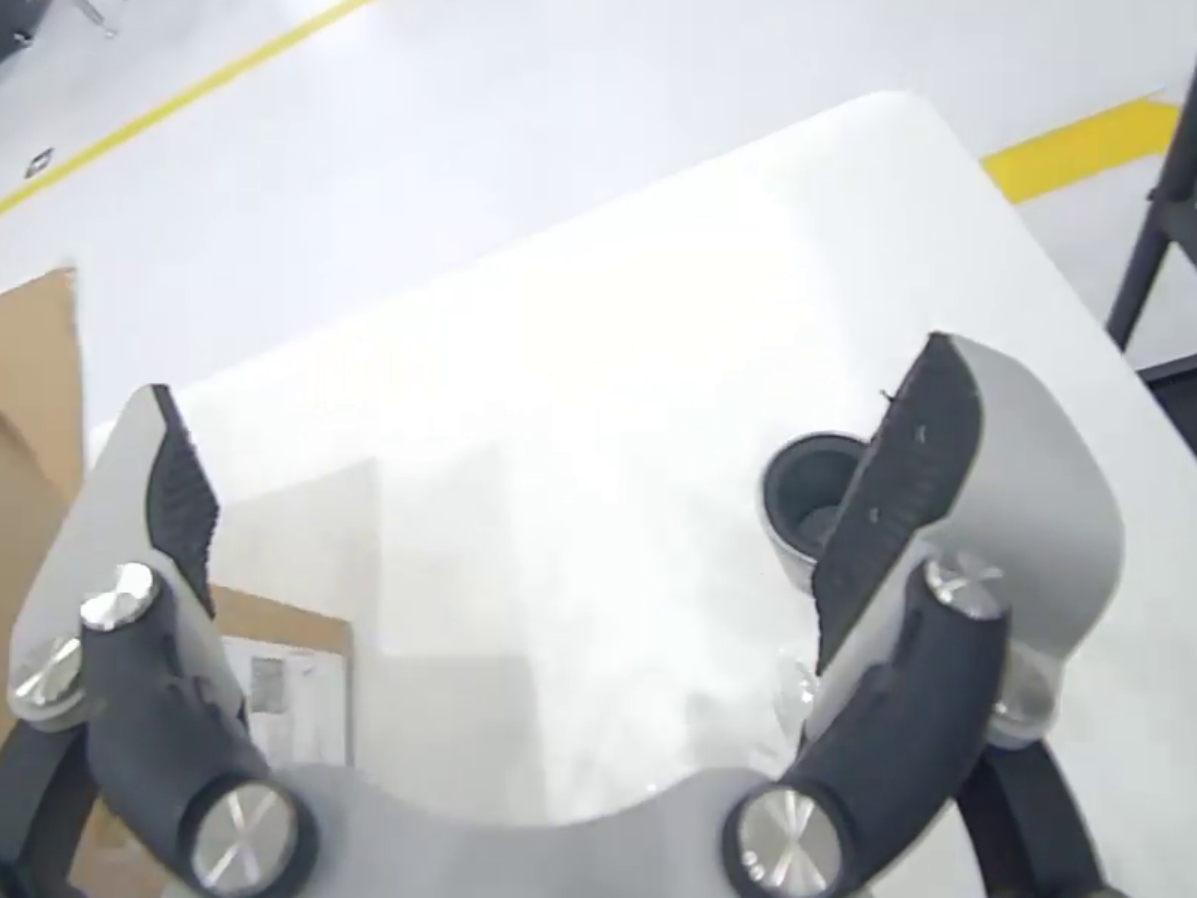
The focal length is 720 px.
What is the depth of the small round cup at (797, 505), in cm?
26.4
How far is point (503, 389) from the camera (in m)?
0.422
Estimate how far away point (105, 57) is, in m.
3.023
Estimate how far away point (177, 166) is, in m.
2.235
